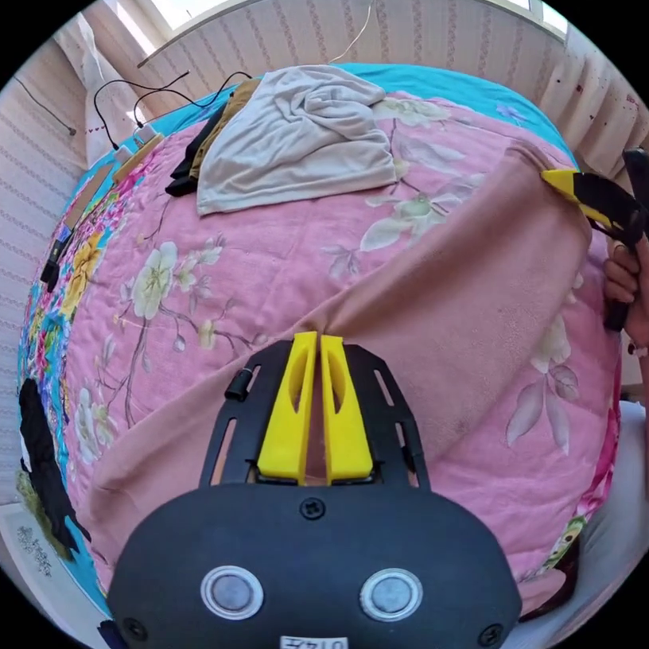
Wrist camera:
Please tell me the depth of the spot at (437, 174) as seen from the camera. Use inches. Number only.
7.9

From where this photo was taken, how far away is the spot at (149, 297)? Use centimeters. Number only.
23.1

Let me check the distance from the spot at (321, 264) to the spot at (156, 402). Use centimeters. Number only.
23.1

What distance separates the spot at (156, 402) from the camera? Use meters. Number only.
0.198

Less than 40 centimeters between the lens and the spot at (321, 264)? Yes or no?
yes

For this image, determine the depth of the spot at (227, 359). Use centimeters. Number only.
19.5

